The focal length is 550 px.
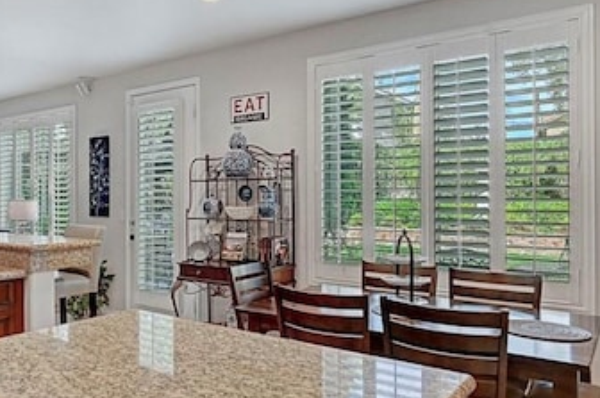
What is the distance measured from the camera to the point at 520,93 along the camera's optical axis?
3735 mm

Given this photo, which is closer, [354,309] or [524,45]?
[354,309]

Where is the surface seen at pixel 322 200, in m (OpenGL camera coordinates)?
(0.15, -0.01, -4.43)

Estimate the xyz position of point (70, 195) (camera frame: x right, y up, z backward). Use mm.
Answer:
(-2697, 40, -6144)

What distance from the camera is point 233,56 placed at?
490 centimetres

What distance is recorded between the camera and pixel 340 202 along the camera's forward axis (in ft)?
14.3

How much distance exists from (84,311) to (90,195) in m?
1.31

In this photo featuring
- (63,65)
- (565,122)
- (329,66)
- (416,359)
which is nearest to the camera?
(416,359)

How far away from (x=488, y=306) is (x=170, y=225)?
3.04m

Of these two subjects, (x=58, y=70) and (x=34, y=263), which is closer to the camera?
(x=34, y=263)

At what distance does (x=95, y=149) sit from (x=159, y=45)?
1.72 m

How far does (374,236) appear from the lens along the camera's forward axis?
420 cm

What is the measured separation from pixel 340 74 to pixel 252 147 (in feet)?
3.18

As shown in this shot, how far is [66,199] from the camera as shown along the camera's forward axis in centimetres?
617

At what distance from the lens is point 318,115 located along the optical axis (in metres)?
4.43

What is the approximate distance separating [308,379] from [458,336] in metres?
0.99

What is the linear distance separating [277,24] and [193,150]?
4.74ft

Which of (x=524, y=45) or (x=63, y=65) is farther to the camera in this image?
(x=63, y=65)

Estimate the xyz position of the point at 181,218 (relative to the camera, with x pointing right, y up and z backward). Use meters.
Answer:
(-1.15, -0.19, -5.20)

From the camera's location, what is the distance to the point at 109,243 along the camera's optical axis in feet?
18.9

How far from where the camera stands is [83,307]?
5.41 metres

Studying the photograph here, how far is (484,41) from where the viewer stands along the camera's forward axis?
3.83m

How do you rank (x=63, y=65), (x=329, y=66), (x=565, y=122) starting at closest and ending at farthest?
(x=565, y=122)
(x=329, y=66)
(x=63, y=65)
